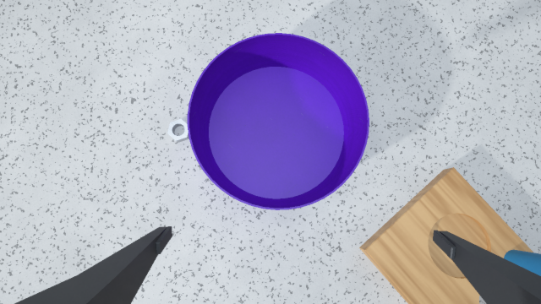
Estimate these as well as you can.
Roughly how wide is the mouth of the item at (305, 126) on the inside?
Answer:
10.2cm
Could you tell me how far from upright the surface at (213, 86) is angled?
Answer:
12°
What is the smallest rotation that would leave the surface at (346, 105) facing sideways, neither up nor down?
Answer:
13°
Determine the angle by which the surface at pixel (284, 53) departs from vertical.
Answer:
12°
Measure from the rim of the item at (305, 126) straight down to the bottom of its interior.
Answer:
3.3cm
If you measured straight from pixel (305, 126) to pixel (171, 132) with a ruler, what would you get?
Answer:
8.8cm
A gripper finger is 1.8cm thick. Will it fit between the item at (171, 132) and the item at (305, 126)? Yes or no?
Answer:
No
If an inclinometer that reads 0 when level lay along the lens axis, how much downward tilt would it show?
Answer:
81°
